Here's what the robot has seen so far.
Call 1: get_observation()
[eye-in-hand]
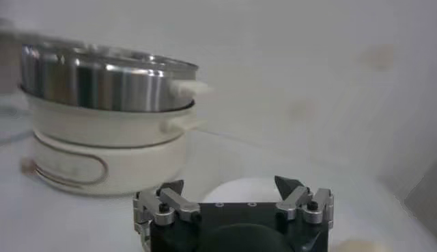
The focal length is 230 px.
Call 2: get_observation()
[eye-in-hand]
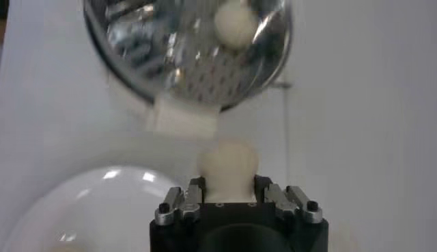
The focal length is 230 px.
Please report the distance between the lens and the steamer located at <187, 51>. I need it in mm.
The depth is 352 mm.
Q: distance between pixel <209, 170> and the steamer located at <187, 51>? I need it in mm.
Looks like 209 mm.
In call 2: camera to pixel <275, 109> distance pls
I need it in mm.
About 577 mm.
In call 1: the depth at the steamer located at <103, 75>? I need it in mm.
Maybe 269 mm.
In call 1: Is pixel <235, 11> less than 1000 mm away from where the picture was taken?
yes
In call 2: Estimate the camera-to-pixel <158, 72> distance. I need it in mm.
About 328 mm.
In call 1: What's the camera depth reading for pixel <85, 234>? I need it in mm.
It's roughly 280 mm from the lens.
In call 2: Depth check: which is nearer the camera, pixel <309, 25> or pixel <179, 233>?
Going with pixel <179, 233>.
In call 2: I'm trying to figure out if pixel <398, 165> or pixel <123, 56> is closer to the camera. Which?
Going with pixel <123, 56>.
